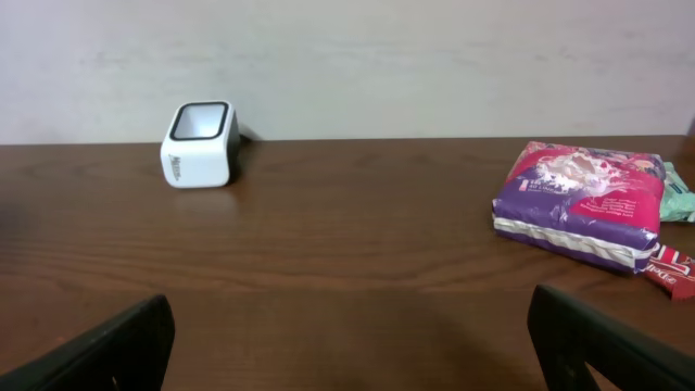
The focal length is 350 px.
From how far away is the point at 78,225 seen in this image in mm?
420

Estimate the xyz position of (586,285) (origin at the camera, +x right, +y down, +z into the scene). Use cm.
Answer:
(21.7, 8.2, 31.3)

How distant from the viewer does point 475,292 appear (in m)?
0.31

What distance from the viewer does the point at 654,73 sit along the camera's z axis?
0.54 metres

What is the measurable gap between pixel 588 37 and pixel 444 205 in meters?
0.35

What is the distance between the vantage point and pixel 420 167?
1.684 feet

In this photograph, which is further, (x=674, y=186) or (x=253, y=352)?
(x=674, y=186)

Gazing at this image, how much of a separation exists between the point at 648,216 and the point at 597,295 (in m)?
0.08

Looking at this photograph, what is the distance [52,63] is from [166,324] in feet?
2.22

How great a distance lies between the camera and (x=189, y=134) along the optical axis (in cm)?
47.5

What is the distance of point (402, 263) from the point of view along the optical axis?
34.7 centimetres

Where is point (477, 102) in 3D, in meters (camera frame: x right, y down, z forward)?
(0.216, -0.148, 0.570)

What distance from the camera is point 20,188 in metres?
0.50

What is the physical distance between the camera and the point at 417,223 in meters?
0.40

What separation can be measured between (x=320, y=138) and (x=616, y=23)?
1.548 feet

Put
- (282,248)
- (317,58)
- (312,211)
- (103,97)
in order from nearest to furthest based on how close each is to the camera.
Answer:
(282,248)
(312,211)
(317,58)
(103,97)

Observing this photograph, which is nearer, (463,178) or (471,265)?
(471,265)
